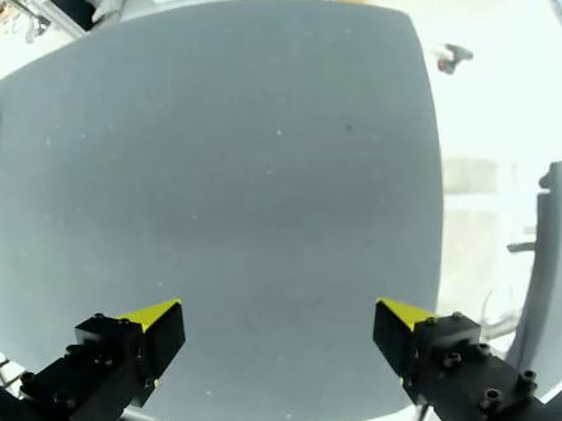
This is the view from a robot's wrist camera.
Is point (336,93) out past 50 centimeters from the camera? No
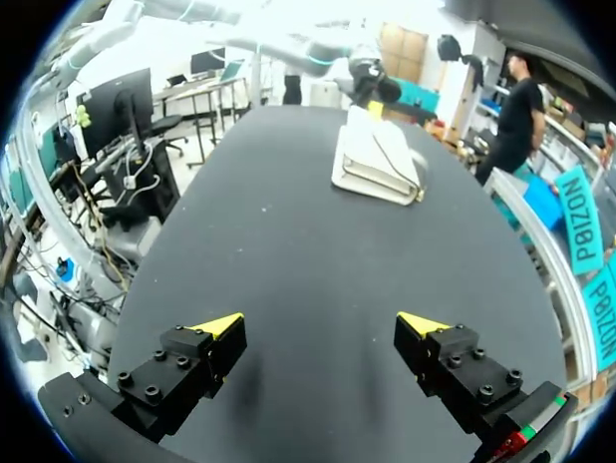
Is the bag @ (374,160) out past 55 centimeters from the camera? No
